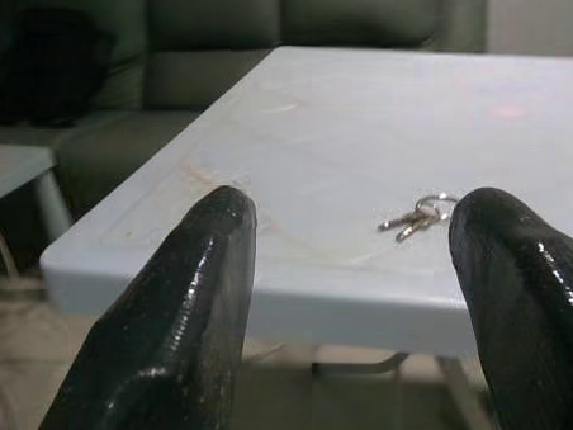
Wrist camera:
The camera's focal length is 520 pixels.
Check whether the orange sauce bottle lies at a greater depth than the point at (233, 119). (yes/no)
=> orange sauce bottle not found
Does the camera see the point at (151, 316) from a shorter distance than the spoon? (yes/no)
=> can't see any spoon
